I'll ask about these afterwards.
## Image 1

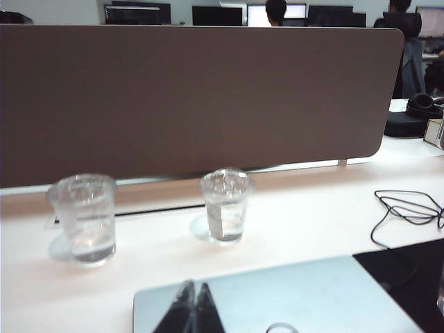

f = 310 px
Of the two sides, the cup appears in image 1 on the left.
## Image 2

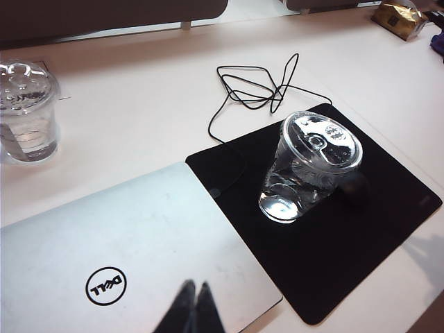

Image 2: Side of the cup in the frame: right.
